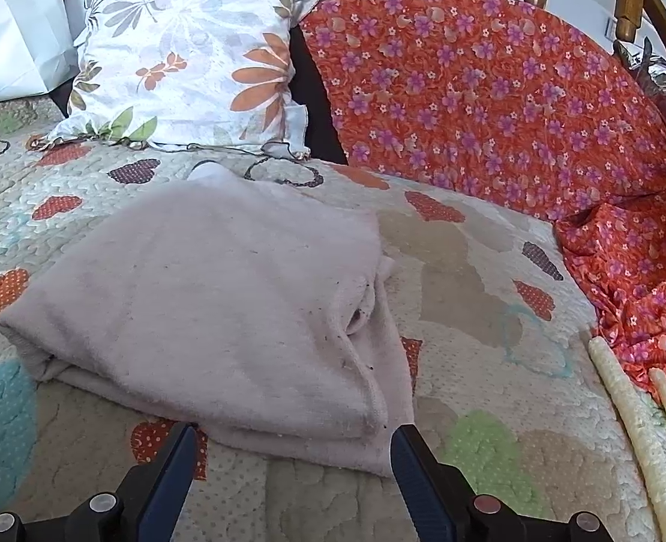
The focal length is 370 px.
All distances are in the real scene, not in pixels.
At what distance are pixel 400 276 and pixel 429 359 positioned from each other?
103 mm

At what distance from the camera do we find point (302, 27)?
51.2 cm

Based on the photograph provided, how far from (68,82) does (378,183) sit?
2.393 ft

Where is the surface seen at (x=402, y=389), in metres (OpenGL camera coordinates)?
(0.037, -0.061, -0.184)

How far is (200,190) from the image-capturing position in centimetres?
27.7

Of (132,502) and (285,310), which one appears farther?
(285,310)

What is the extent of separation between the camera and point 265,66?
479mm

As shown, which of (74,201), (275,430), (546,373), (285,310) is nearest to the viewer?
(275,430)

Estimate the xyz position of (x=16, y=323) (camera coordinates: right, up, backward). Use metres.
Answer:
(-0.151, -0.018, -0.128)

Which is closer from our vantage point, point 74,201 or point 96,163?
point 74,201

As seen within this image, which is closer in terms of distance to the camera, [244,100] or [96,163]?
[96,163]

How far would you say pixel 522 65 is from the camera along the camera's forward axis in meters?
0.482

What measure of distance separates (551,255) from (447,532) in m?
0.539

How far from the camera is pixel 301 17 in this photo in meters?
0.501

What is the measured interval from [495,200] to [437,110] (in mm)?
188

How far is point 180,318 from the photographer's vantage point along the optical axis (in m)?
0.164

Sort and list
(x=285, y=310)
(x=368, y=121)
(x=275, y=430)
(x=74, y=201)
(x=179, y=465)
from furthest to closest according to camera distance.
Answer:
(x=368, y=121), (x=74, y=201), (x=285, y=310), (x=275, y=430), (x=179, y=465)

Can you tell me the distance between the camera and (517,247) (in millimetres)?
461

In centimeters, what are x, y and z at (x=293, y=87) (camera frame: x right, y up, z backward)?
(-5.6, 30.5, -55.4)

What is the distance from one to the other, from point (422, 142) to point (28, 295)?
1.913 feet

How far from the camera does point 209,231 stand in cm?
22.5

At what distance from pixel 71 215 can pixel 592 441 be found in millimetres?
533

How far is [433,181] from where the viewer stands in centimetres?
61.8
